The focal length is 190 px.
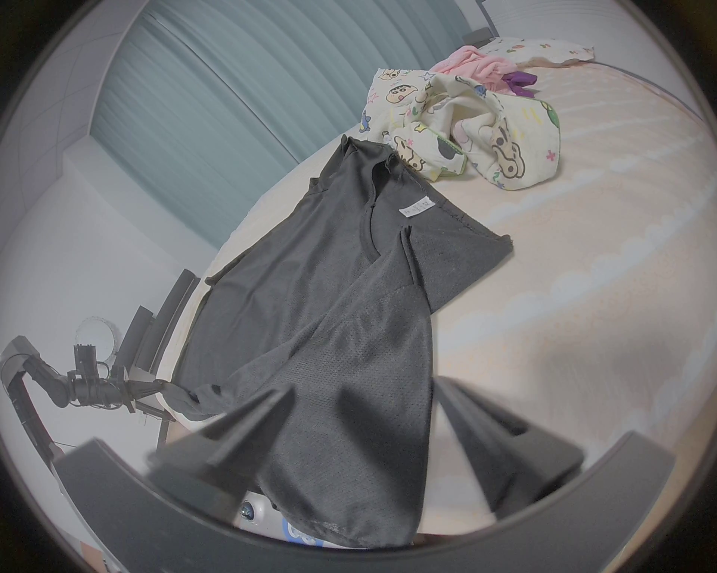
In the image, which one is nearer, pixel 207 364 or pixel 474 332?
pixel 474 332

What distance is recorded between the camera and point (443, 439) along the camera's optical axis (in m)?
0.07

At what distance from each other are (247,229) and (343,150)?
57.6 centimetres

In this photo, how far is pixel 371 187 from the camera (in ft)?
0.77

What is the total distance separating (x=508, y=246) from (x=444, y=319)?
6.4 centimetres

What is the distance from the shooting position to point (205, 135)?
112.2 cm

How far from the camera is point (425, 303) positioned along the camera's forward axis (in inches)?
4.65

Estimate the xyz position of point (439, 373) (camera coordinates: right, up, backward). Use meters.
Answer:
(0.043, -0.046, -0.093)

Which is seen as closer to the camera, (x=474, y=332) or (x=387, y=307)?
(x=474, y=332)

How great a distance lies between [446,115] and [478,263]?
15.5 centimetres

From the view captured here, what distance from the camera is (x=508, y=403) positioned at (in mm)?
65

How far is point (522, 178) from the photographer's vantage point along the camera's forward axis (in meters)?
0.11

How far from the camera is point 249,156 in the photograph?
133.5cm

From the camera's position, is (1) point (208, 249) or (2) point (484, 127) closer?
(2) point (484, 127)

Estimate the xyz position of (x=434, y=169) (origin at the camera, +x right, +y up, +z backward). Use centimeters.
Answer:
(7.7, 12.0, -17.1)

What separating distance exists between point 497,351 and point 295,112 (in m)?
1.74

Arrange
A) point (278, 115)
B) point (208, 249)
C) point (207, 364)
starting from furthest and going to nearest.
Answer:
1. point (208, 249)
2. point (278, 115)
3. point (207, 364)

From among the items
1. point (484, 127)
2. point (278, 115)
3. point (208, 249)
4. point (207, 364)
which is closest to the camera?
point (484, 127)

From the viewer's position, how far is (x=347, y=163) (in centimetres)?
27.8

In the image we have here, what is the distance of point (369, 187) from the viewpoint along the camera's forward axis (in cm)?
23.7

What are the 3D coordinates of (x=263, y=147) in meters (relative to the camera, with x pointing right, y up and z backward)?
(-0.779, 1.140, -1.285)

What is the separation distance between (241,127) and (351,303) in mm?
1871

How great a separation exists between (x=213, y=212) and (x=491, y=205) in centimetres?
246.3
